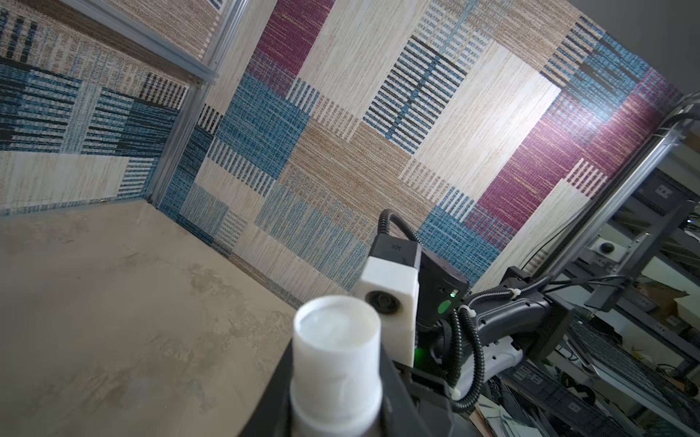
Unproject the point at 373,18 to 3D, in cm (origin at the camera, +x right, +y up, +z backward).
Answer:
(9.0, 43.6, -59.2)

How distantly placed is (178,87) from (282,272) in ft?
1.783

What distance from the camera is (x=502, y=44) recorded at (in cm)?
56.2

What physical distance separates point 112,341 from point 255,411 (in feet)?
1.520

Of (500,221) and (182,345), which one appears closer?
(182,345)

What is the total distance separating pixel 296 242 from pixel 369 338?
0.674m

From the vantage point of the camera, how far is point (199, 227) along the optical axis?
29.81 inches

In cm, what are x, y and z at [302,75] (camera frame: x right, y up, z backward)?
(-8.7, 33.0, -63.9)

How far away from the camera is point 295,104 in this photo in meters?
0.653

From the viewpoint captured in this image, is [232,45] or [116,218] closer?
[116,218]

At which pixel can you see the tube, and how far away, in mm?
(337, 351), 57 mm

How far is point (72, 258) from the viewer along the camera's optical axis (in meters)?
0.437

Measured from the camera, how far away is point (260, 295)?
0.645 m

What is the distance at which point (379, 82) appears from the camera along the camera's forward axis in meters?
0.614

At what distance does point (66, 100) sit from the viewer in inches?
17.51

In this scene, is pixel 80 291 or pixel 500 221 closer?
pixel 80 291

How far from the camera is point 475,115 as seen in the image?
59.6cm

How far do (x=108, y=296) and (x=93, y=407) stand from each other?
0.175m
